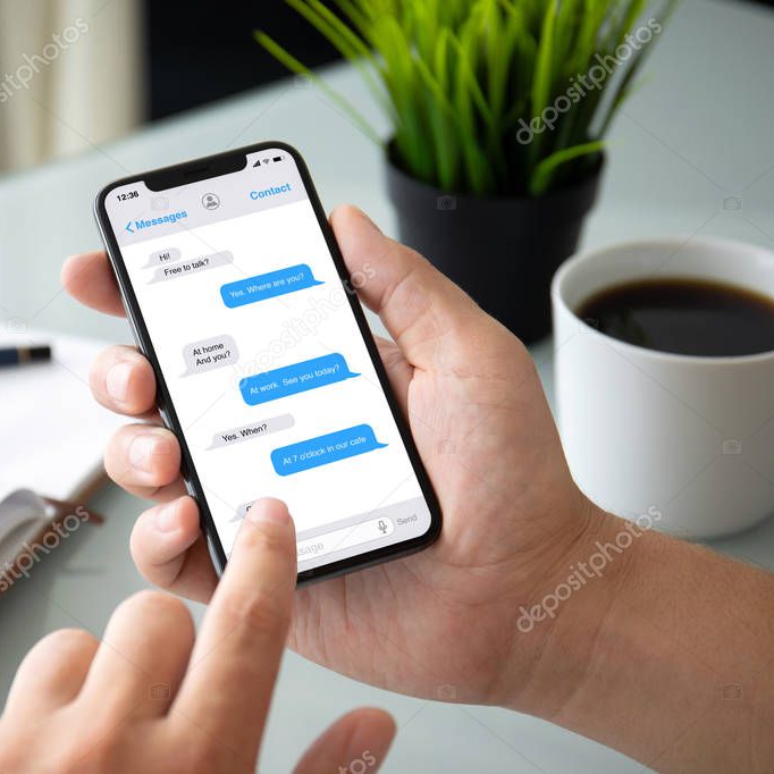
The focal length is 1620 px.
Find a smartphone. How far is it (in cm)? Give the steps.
Pixel: (264, 358)
Edge pixels: (174, 166), (366, 563)
Apparent size = √((366 - 174)² + (563 - 166)²) = 441 px
Actual size ≈ 14.8 cm
Depth = focal length × actual size / apparent size = 1620 × 14.8 / 441 = 54.4 cm
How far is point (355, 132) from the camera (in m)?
0.839
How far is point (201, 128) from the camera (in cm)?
84.4
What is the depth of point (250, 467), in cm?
52.6
